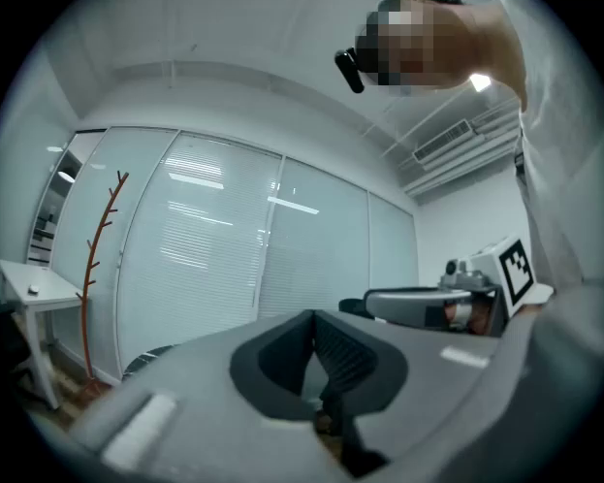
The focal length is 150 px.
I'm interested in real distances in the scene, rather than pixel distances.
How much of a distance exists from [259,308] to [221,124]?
2.006 metres

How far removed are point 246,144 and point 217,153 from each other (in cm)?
32.7

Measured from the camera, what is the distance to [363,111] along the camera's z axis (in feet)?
5.526

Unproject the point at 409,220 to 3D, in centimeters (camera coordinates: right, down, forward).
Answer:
(187.7, -36.3, 220.1)

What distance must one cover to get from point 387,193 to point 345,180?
0.864 m

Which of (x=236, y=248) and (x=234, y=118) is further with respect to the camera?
(x=234, y=118)

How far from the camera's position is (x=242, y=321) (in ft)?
3.354

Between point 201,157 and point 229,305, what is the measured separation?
4.606 ft

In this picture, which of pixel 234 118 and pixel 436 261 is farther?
pixel 436 261

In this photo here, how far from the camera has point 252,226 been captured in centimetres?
122.4

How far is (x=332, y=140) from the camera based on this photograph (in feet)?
6.165

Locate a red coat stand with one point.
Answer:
(87, 276)

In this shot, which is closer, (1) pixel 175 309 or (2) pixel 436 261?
(1) pixel 175 309

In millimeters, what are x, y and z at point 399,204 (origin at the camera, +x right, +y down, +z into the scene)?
(1655, -632, 2162)

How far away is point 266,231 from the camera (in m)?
1.258

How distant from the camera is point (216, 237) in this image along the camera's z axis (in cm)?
109.1

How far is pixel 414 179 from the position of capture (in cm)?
230.8

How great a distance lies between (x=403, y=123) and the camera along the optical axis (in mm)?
1641
